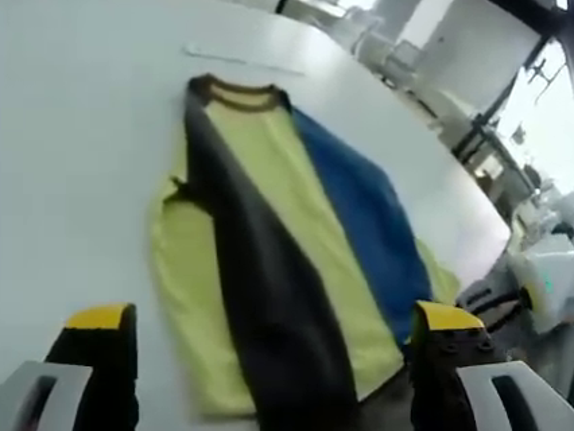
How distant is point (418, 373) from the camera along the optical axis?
8.6 cm

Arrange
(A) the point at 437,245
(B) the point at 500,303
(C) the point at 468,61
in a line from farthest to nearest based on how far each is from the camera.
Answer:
(C) the point at 468,61
(A) the point at 437,245
(B) the point at 500,303

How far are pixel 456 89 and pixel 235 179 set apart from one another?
5.075 meters

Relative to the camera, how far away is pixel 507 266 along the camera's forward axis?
0.697ft

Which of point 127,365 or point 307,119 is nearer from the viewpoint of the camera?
point 127,365

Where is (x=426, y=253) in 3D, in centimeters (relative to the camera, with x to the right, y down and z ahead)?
(19.4, 5.7, 36.4)

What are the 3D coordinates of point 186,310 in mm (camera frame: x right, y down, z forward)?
(-72, 71, 191)

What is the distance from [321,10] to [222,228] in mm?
3048

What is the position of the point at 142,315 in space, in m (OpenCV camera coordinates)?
(-0.101, 0.074, 0.176)

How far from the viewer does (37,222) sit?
0.166m

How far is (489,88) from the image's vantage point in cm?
338.9

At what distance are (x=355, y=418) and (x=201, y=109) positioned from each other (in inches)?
14.69

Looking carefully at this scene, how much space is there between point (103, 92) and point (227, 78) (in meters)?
0.219

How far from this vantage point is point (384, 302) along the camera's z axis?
284mm

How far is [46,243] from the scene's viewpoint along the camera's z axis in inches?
6.44

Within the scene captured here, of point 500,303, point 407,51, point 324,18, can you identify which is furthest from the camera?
point 407,51

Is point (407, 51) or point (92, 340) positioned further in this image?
point (407, 51)

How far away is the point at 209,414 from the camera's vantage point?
0.503ft

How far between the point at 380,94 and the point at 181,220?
0.774 meters

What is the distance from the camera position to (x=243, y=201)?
0.258 metres

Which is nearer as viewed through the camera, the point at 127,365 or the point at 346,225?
the point at 127,365

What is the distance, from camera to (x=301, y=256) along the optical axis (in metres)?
0.261

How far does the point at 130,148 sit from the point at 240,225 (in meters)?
0.145
